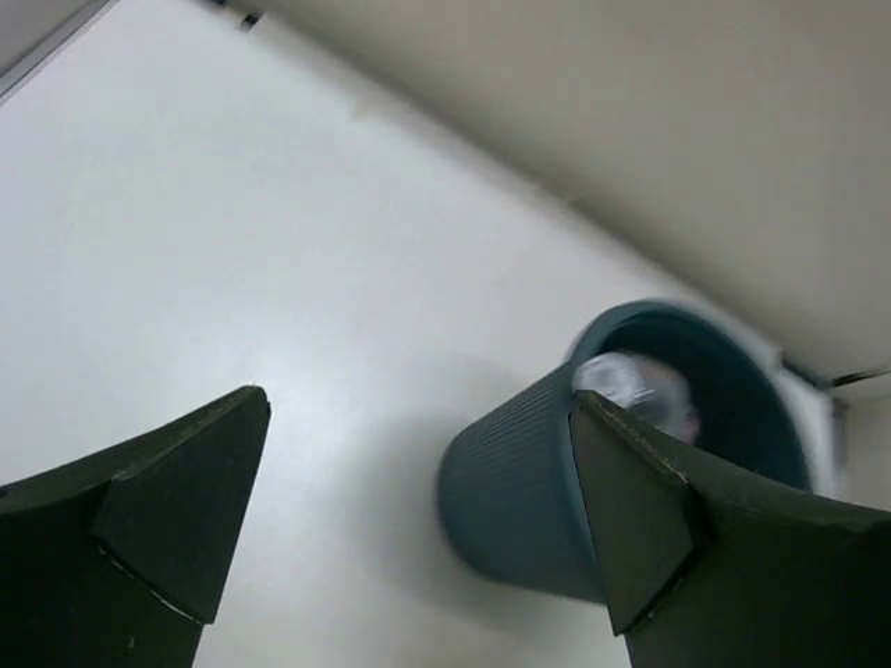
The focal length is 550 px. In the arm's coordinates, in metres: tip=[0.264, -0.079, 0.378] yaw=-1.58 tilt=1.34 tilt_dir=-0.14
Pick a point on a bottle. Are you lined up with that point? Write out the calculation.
Bottle: pixel (638, 383)
Where the gripper would land if lowered straight down: (223, 521)
Gap right in the picture ≈ 0.179 m
Gap up in the picture ≈ 0.060 m
Picture right, in the arm's axes = (cos(yaw), sin(yaw)) = (cos(-1.58), sin(-1.58)) = (-0.009, -1.000)
Picture up, in the arm's axes = (-sin(yaw), cos(yaw)) = (1.000, -0.009)
Move = gap right × picture right + gap up × picture up = 0.179 × (-0.009, -1.000) + 0.060 × (1.000, -0.009) = (0.058, -0.180) m
Goal = tip + move = (0.264, -0.079) + (0.058, -0.180) = (0.322, -0.259) m
Distance to move = √(0.058² + (-0.180)²) = 0.189 m
Lined up (within 0.02 m)? 0.189 ≥ 0.02, so no
